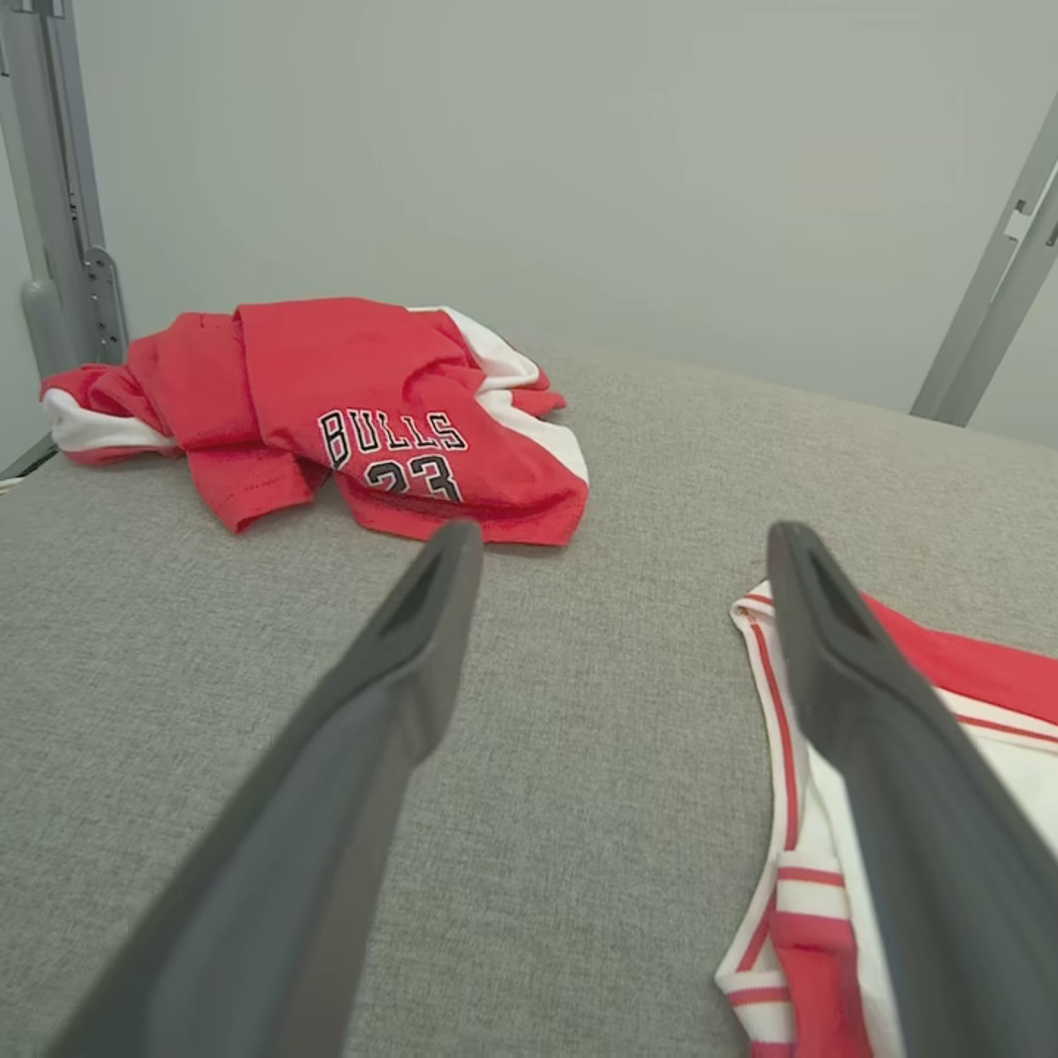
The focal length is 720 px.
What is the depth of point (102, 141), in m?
0.766
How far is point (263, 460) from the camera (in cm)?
30.2
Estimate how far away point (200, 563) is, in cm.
27.8
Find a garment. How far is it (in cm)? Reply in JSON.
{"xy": [297, 391], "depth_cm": 30.9}
